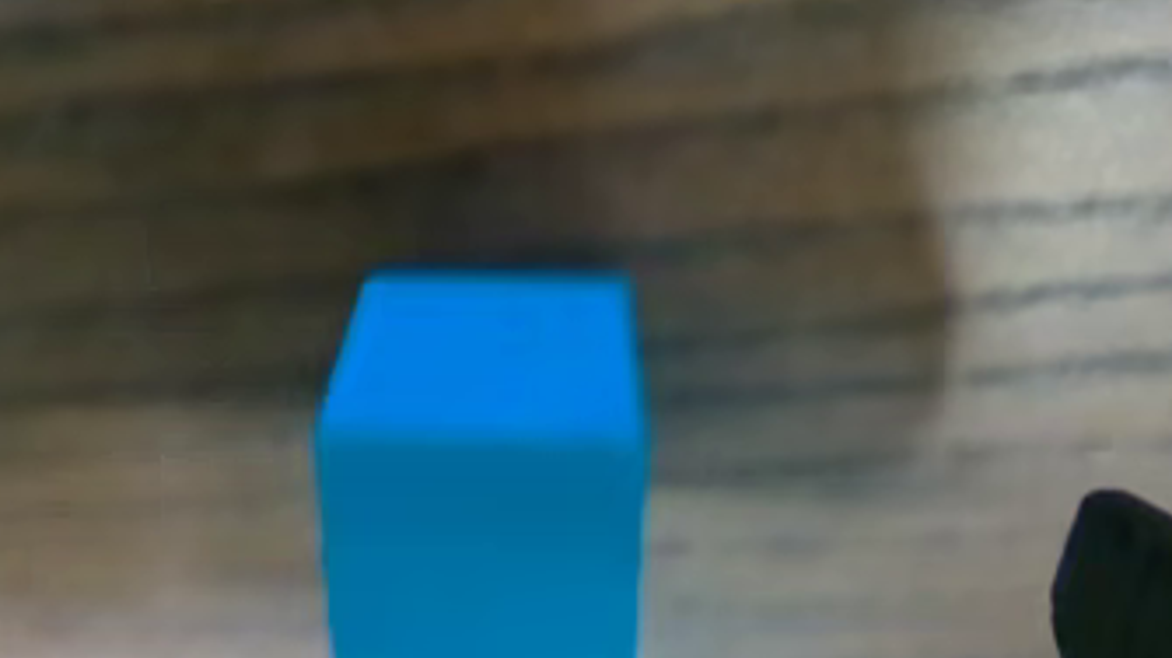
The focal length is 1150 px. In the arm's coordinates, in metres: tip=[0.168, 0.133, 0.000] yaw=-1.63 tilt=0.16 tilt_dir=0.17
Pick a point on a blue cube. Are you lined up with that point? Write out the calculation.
Blue cube: at (488, 470)
Spot straight below the gripper: (495, 549)
Error right in the picture ≈ -0.001 m
Error up in the picture ≈ 0.013 m
Picture right, in the arm's axes = (cos(yaw), sin(yaw)) = (cos(-1.63), sin(-1.63)) = (-0.059, -0.998)
Picture up, in the arm's axes = (-sin(yaw), cos(yaw)) = (0.998, -0.059)
Move = error right × picture right + error up × picture up = -0.001 × (-0.059, -0.998) + 0.013 × (0.998, -0.059) = (0.013, 0.000) m
New position = tip + move = (0.168, 0.133) + (0.013, 0.000) = (0.181, 0.133) m
Distance to move = √(0.013² + 0.000²) = 0.013 m
Lined up (within 0.02 m)? 0.013 < 0.02, so yes
